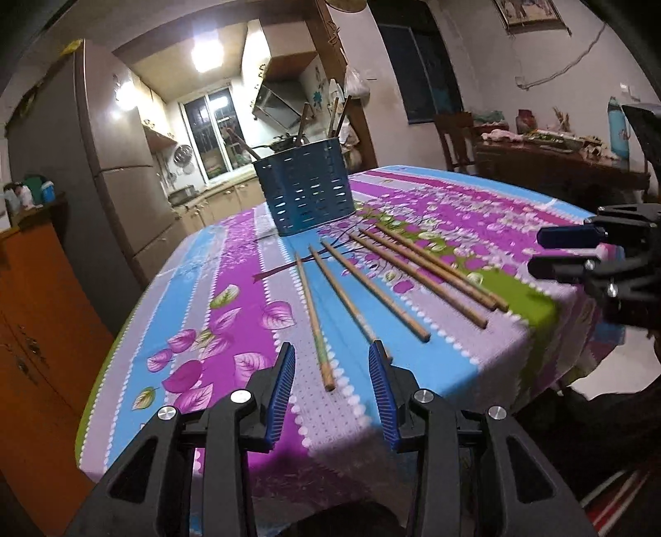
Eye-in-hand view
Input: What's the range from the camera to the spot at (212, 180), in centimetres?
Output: It's about 315.6 centimetres away.
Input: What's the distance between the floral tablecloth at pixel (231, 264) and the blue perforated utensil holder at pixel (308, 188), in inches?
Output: About 7.0 inches, straight-line.
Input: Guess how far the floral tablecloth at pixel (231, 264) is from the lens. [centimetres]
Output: The depth is 39.7 centimetres.
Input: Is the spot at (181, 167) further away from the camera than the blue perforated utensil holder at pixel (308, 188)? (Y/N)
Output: Y
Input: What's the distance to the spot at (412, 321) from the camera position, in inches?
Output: Around 7.2 inches.
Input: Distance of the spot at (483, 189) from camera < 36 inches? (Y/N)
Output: Y
